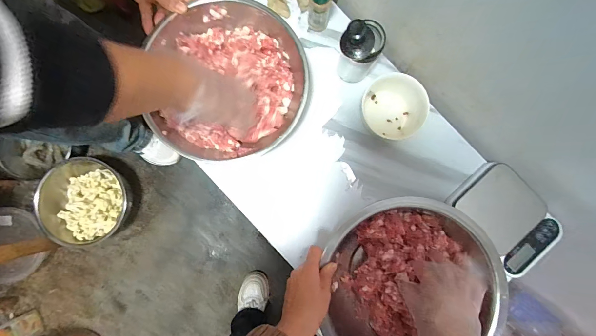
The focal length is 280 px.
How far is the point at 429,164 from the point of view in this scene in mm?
579

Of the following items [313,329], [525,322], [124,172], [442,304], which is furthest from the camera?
[124,172]

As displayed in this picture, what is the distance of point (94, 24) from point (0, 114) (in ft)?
3.621

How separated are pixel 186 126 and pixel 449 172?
50.2 cm

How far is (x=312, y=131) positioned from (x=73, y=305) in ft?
3.295

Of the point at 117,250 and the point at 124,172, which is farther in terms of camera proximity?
the point at 124,172

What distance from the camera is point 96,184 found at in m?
0.913

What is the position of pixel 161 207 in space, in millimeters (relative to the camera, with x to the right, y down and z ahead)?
(-475, 136, 958)

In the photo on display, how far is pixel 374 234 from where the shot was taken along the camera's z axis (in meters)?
0.466

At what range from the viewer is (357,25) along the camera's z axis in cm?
36.6

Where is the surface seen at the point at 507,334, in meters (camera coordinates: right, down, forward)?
(0.597, 0.474, 0.785)

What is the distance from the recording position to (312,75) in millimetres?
520

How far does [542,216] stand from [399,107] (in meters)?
0.307

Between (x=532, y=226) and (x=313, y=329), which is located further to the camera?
(x=532, y=226)

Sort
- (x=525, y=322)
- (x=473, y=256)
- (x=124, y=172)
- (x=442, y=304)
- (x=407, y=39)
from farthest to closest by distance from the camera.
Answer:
(x=124, y=172), (x=525, y=322), (x=407, y=39), (x=473, y=256), (x=442, y=304)

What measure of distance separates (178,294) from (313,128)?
2.561 ft

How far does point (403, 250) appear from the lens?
0.474 meters

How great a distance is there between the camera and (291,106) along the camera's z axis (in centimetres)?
48.0

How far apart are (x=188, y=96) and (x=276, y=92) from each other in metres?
0.191

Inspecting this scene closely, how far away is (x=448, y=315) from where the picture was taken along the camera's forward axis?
1.231 ft

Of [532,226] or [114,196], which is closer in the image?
[532,226]

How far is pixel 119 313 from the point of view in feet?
3.013

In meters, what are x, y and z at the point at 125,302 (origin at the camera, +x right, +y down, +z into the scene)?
(-0.575, 0.448, 0.921)
